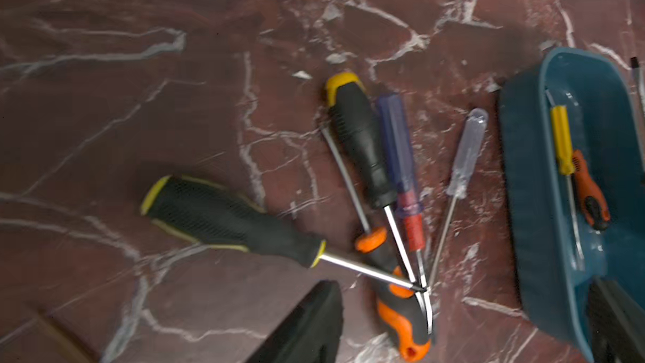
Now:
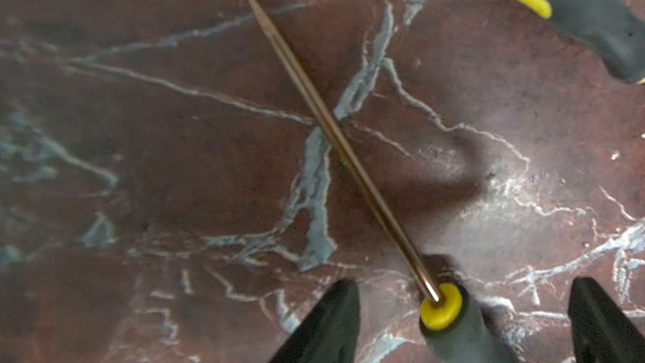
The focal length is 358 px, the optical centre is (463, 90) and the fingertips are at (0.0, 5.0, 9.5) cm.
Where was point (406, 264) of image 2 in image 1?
out of view
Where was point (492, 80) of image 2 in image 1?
[228, 295]
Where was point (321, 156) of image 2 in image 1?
out of view
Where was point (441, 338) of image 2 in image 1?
out of view
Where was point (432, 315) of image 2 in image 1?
out of view
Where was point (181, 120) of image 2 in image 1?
out of view
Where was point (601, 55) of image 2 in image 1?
[289, 258]
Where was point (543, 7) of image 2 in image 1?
[241, 248]
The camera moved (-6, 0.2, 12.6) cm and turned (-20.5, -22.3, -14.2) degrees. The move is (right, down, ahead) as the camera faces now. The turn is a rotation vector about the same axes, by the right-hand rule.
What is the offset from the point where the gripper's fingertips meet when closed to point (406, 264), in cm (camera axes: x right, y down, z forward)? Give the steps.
Match in image 1: out of view, so can't triangulate
Depth ≈ 11.0 cm
Right of the camera ≈ -1.7 cm
Down from the camera ≈ 5.0 cm
Offset = (right, down, depth) − fingertips = (-1.7, 5.0, 11.0) − (0.0, 5.0, 9.5) = (-1.7, 0.0, 1.5) cm
Is that point where the fingertips would close? maybe
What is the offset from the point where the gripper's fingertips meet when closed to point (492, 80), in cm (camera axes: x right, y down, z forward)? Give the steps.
Match in image 1: (228, 295)
Lens distortion: small
Without the rotation = (228, 295) rotated by (20.5, 22.3, 14.2) degrees = (388, 99)
Shift in x = 388 − 492 = -104 px
Pixels from centre = 388 − 463 = -75 px
Depth = (focal length × move right − pixels from centre × move ahead) ÷ shift = (358 × (-6) − (-75) × 12.6) ÷ (-104) = (-2148 − (-945)) ÷ (-104) = -1203 ÷ (-104) = 11.6 cm
Right of the camera = (x − centre x) × depth ÷ focal length = (492 − 463) × 11.6 ÷ 358 = 0.9 cm
Down from the camera = (y − centre y) × depth ÷ focal length = (80 − 90) × 11.6 ÷ 358 = -0.3 cm
Offset = (right, down, depth) − fingertips = (0.9, -0.3, 11.6) − (0.0, 5.0, 9.5) = (0.9, -5.3, 2.1) cm
Is that point where the fingertips would close? no
